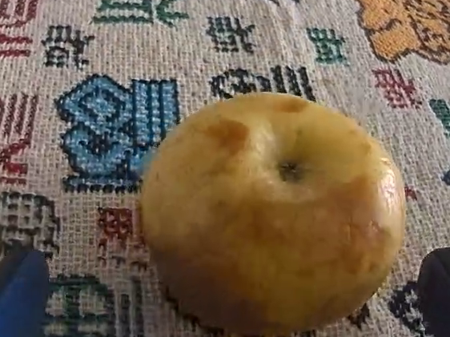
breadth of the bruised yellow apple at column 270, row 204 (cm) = 6.3
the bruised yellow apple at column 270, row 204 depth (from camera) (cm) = 10.5
